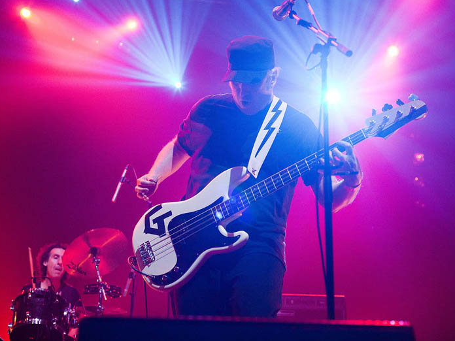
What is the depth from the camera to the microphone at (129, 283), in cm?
468.4
